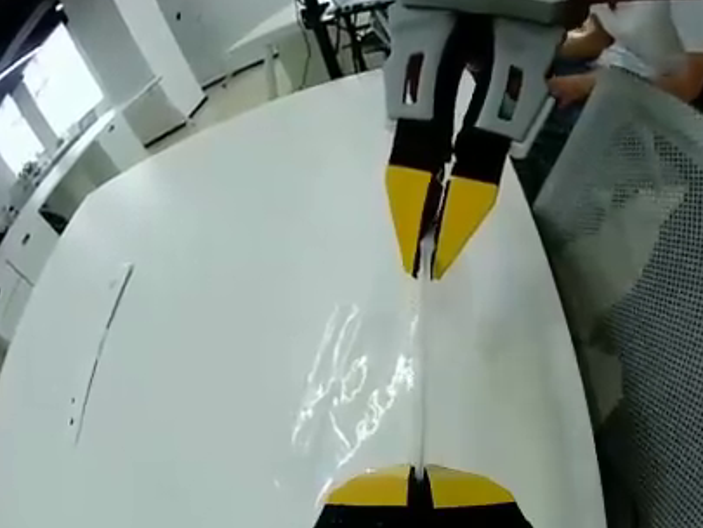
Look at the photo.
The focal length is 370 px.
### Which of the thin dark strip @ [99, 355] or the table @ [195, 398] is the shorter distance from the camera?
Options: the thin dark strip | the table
the table

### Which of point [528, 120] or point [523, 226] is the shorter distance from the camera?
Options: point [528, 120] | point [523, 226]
point [528, 120]

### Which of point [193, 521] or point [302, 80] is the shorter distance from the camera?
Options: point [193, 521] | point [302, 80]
point [193, 521]

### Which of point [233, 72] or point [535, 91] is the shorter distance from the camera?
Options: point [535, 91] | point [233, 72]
point [535, 91]

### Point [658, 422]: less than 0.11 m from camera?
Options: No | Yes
No

